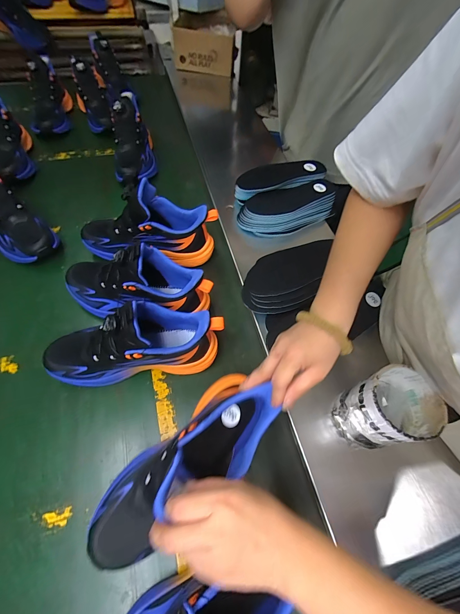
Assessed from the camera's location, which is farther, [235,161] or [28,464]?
[235,161]

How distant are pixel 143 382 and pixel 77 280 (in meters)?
0.21

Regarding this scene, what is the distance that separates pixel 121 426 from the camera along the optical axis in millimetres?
400

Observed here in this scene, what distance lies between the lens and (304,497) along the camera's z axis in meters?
0.37

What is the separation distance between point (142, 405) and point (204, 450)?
12.8cm

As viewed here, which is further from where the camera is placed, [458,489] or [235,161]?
[235,161]

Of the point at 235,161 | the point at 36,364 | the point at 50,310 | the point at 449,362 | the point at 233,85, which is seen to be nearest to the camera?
the point at 449,362

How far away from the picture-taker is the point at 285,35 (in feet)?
1.81

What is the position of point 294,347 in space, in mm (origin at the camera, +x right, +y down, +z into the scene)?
(68, 43, 283)

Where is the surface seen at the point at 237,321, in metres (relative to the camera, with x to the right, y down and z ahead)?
(0.015, 0.026, 0.489)

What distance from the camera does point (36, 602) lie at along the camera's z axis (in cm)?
30.3

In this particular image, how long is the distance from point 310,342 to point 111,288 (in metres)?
0.32

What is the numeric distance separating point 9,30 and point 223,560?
1491 millimetres

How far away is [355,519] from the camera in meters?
0.47

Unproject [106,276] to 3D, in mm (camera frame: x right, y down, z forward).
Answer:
(-204, -50, 441)

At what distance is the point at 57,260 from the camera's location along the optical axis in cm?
54.4

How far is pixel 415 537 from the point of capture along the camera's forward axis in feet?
1.08

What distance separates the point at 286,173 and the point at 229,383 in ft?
1.61

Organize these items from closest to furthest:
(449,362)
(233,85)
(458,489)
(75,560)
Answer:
1. (449,362)
2. (75,560)
3. (458,489)
4. (233,85)

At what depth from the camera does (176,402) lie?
420 millimetres

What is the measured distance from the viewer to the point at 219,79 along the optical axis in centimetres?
95.8

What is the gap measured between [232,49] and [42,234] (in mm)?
904

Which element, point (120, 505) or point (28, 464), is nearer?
point (120, 505)
